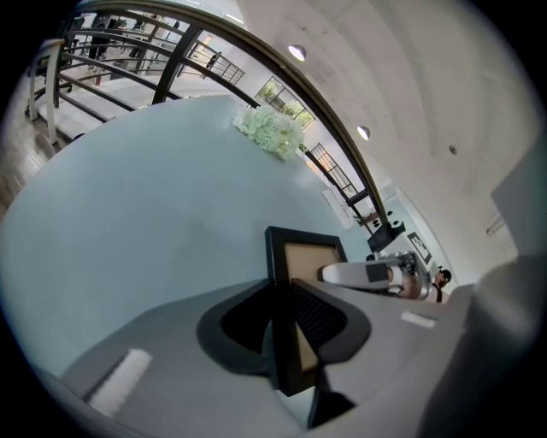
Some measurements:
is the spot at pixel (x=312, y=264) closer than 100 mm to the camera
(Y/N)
N
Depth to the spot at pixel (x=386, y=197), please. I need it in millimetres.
4386 mm
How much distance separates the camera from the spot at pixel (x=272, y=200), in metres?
0.186 m
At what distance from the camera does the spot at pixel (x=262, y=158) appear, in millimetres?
243 mm
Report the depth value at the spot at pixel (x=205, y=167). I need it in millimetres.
126 mm
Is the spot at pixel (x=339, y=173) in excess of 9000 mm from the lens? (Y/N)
N
